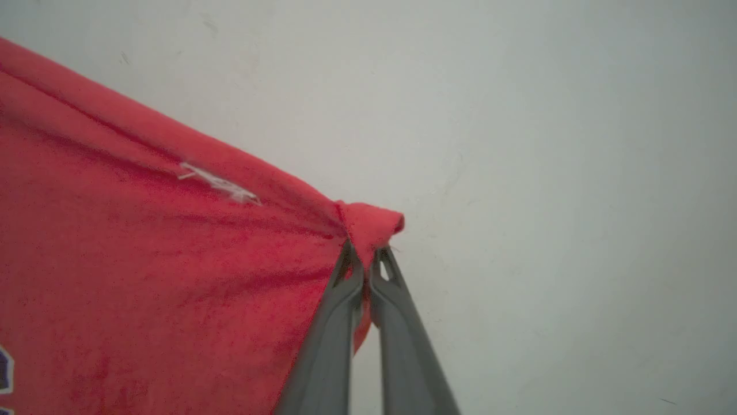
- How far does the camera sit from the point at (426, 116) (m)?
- The depth is 0.197 m.
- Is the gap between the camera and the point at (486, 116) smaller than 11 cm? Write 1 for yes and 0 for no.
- 0
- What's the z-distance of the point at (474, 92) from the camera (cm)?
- I'd estimate 19.5 cm.
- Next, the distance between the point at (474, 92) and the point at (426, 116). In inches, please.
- About 1.4 in, straight-line.
